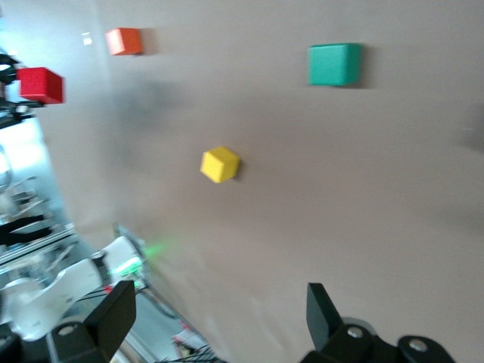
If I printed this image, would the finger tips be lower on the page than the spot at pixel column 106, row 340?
No.
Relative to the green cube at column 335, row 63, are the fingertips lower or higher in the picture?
Lower.
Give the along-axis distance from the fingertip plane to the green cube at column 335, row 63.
Roughly 221 mm.
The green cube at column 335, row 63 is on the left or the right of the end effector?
Right.
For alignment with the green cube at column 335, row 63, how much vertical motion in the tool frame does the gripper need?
Up by 183 mm.
